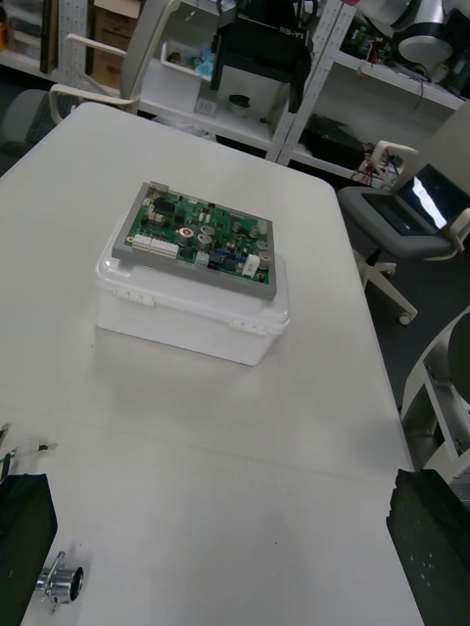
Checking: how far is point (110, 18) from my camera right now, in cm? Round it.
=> Roughly 217cm
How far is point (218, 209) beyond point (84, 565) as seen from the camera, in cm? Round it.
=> Roughly 19cm
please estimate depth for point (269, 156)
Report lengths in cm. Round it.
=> Roughly 268cm
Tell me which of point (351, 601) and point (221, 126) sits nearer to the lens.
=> Point (351, 601)
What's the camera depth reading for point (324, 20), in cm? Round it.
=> Roughly 214cm
